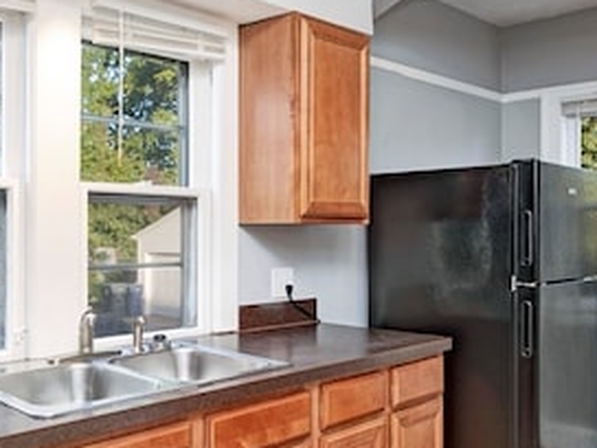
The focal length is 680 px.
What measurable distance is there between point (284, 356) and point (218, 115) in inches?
41.6

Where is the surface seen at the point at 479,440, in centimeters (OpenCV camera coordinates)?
(74, 91, 293)

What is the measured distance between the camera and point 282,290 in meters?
2.98

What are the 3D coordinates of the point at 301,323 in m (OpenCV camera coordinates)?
(0.00, 0.45, 3.04)

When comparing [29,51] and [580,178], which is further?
[580,178]

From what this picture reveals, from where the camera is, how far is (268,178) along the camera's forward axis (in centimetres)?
271

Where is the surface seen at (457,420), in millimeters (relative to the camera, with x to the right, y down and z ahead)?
(667, 850, 3001)

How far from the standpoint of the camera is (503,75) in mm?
4604

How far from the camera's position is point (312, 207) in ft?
8.83

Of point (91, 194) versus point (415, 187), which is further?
point (415, 187)

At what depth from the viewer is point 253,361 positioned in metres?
2.18

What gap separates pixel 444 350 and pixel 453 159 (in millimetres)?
1678

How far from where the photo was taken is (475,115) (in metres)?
4.35

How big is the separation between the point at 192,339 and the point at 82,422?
1.11m

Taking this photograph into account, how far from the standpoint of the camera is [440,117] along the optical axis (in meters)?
4.02

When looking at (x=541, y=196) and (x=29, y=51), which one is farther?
(x=541, y=196)

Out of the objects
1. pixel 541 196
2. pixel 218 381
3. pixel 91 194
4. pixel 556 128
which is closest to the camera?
pixel 218 381

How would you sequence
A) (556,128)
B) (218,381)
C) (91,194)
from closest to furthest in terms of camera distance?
1. (218,381)
2. (91,194)
3. (556,128)

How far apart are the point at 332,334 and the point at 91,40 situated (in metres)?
1.47

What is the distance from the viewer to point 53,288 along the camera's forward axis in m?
2.14

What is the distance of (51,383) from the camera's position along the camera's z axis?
1981 mm

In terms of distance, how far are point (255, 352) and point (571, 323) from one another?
1.53 meters

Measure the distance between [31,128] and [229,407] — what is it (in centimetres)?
110
